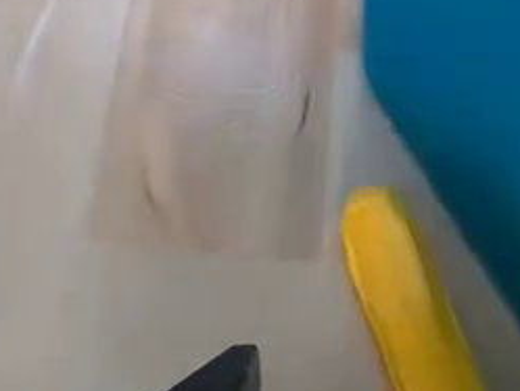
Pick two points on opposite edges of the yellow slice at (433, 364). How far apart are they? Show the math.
Real span ≈ 1.4 cm
Opposite edges: (391, 381), (469, 351)
Apparent span = √((469 − 391)² + (381 − 351)²) = 84 px
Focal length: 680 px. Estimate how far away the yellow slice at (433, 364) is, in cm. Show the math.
Depth = focal length × real span / apparent span = 680 × 1.4 / 84 = 11.3 cm
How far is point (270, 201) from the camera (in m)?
0.13
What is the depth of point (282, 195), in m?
0.13
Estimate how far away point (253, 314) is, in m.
0.12
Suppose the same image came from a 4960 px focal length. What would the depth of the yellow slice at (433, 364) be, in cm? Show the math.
Depth = focal length × real span / apparent span = 4960 × 1.4 / 84 = 82.7 cm
